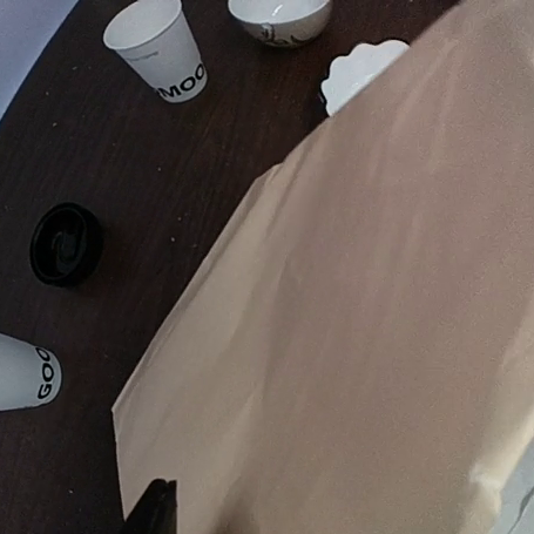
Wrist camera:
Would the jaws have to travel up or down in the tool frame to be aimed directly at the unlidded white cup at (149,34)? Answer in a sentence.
Move the gripper up.
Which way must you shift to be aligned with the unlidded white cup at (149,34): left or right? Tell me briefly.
Going by the photo, left.
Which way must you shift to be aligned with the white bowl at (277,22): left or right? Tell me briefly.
Going by the photo, right.
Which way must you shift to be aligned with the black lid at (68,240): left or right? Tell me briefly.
Going by the photo, left.
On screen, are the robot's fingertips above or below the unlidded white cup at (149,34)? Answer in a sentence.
The robot's fingertips appear below the unlidded white cup at (149,34) in the frame.
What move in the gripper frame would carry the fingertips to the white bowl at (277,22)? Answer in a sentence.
It's 5.9 cm right, 19.8 cm up and 34.8 cm forward in the gripper's frame.
